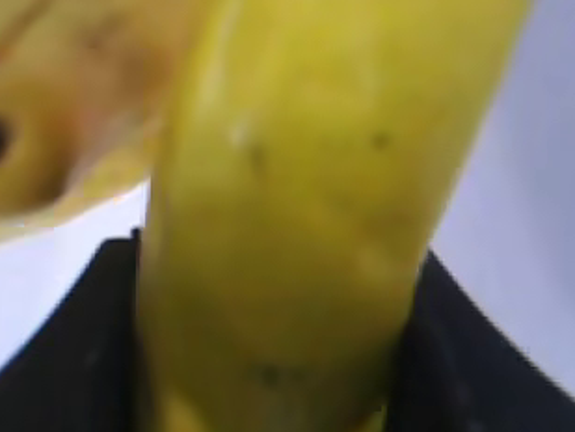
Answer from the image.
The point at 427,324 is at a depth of 9.5 centimeters.
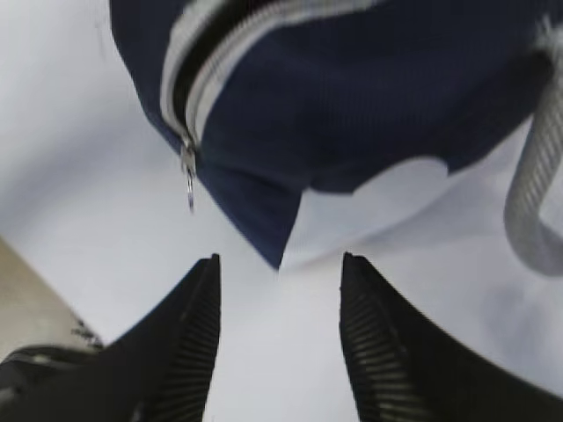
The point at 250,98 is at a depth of 13.0 centimeters.
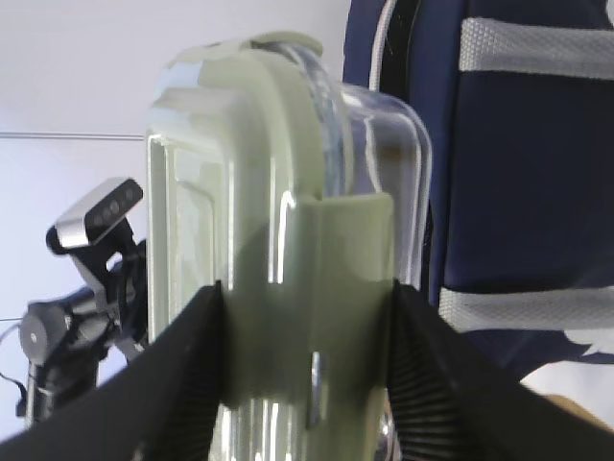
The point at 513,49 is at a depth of 16.6 centimeters.
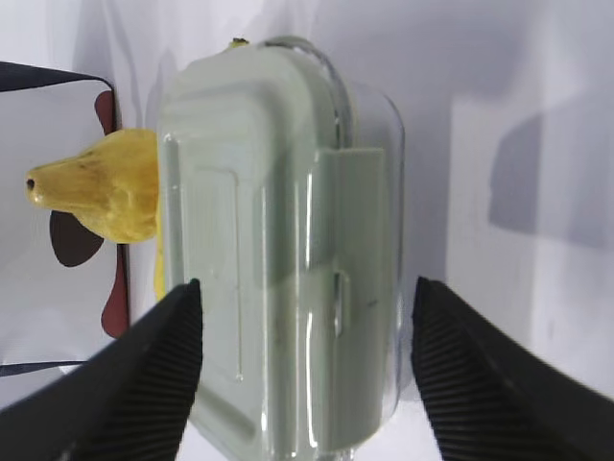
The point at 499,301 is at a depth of 14.7 centimeters.
